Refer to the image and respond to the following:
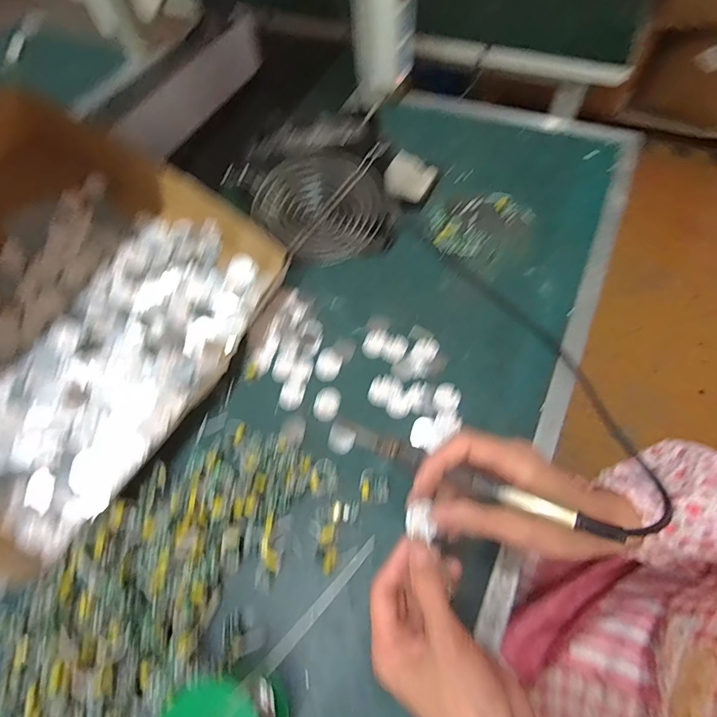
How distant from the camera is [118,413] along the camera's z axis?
0.40m

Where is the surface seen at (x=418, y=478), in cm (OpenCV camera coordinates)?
(3.9, 7.8, 27.1)

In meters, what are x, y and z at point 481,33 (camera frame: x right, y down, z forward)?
(0.271, -0.719, 0.907)

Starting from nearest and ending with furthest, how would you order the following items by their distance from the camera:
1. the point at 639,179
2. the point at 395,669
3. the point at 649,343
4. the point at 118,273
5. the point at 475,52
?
the point at 395,669 → the point at 118,273 → the point at 475,52 → the point at 649,343 → the point at 639,179

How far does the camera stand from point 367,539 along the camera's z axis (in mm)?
352

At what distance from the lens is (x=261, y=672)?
0.30 meters

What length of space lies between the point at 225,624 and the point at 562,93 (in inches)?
34.86

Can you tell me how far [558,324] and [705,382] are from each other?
3.551ft

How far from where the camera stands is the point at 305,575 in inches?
13.54

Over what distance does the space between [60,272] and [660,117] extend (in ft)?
6.60

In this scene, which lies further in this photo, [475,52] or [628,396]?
[628,396]

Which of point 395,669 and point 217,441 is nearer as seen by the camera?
point 395,669

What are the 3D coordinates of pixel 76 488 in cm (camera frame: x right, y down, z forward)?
(-25.4, 11.8, 37.2)

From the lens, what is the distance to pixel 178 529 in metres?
0.32

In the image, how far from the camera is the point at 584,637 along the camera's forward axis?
0.35 meters

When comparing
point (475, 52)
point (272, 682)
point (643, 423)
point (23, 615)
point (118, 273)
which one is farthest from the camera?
point (643, 423)

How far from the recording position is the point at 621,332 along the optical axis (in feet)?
4.21

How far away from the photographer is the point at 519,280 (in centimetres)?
46.7

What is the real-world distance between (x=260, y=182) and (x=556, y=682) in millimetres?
519

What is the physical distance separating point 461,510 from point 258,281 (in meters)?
0.33

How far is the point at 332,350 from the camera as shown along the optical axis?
44.3 cm

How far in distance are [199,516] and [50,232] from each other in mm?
352

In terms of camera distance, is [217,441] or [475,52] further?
[475,52]
